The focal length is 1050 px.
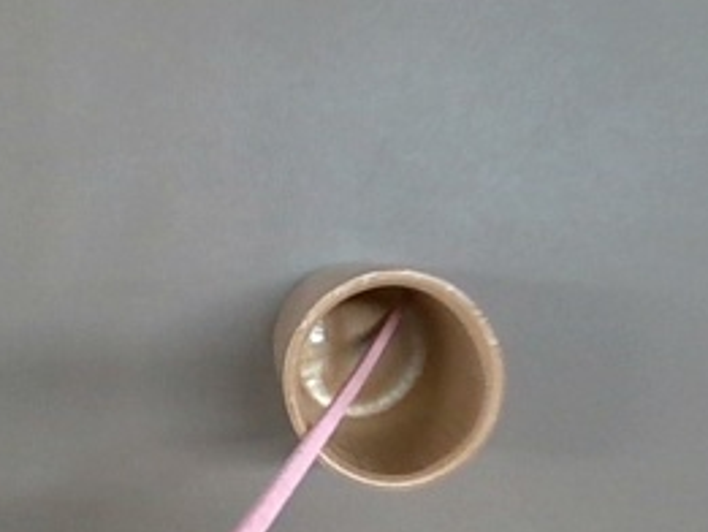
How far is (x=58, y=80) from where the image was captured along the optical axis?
1.608ft

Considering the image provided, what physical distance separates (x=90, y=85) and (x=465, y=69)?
0.17 meters

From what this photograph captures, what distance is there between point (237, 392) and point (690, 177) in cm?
23.7

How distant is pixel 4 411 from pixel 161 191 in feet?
0.43

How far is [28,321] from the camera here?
0.49 meters

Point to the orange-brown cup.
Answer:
(386, 381)

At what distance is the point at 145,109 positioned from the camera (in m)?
0.49

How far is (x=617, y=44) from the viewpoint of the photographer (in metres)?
0.51

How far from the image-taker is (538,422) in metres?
0.52

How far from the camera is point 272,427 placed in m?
0.50

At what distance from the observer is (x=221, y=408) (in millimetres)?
502

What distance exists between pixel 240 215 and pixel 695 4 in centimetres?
23.3

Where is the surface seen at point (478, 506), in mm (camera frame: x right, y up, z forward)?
(61, -118, 514)

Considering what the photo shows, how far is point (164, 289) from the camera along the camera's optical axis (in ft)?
1.63

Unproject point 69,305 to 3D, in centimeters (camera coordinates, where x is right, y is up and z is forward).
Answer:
(-13.7, -1.9, 49.4)
